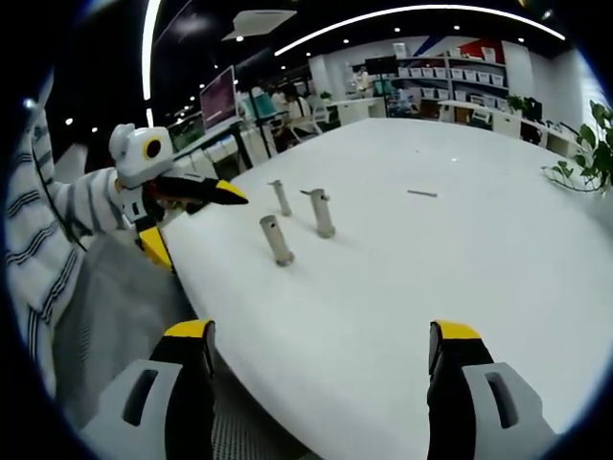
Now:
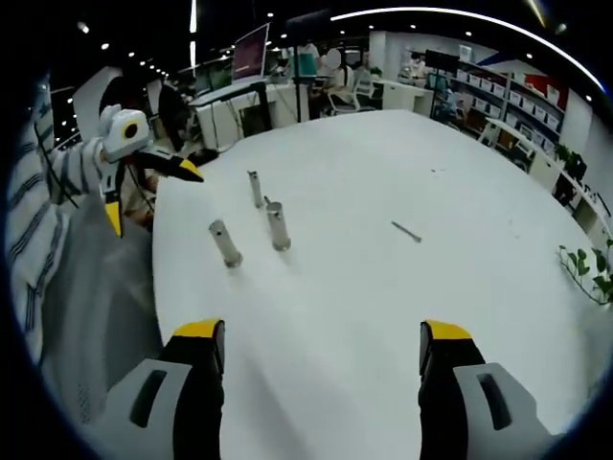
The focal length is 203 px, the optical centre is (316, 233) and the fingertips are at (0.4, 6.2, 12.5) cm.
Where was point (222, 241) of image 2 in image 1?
[273, 238]
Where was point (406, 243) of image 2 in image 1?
[426, 201]
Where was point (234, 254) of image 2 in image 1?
[285, 253]
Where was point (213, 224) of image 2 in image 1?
[263, 219]
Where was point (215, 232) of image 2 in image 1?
[269, 225]
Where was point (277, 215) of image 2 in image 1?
[322, 197]
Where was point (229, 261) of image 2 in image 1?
[282, 260]
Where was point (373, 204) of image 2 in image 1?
[384, 185]
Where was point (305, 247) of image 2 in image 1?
[350, 229]
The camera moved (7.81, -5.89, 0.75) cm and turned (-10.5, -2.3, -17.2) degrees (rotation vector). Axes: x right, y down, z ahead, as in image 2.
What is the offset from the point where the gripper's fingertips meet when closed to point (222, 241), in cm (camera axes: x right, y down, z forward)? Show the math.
In image 1: (273, 238)
Lens distortion: too large to triangulate
Depth by eye ≈ 21.5 cm
Right of the camera ≈ -10.7 cm
Down from the camera ≈ 0.8 cm
Offset = (right, down, depth) − fingertips = (-10.7, 0.8, 21.5) − (0.4, 6.2, 12.5) = (-11.1, -5.4, 9.0) cm
Would closing now pinch that exact spot? no
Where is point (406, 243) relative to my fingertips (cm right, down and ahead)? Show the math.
In image 1: (426, 201)
Lens distortion: too large to triangulate
Depth by eye ≈ 26.3 cm
Right of the camera ≈ 12.5 cm
Down from the camera ≈ 1.3 cm
Offset = (right, down, depth) − fingertips = (12.5, 1.3, 26.3) − (0.4, 6.2, 12.5) = (12.1, -4.9, 13.8) cm
Would closing now pinch that exact spot? no
